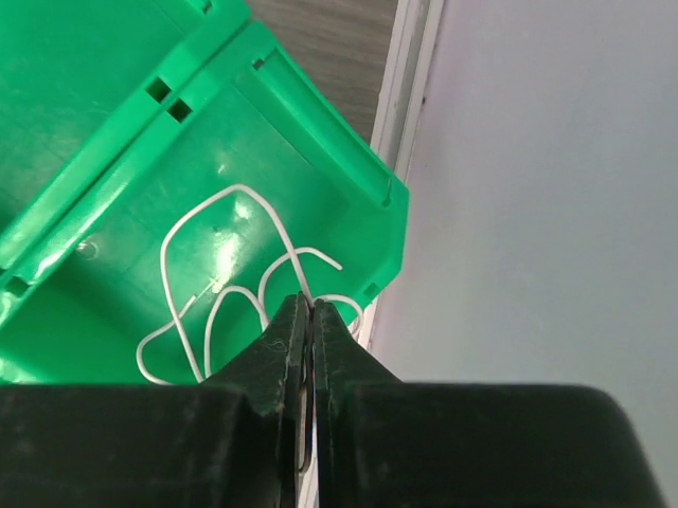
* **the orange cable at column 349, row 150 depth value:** Not visible.
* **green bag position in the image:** Not in frame.
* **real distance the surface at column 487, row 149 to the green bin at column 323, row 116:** 3.6 inches.
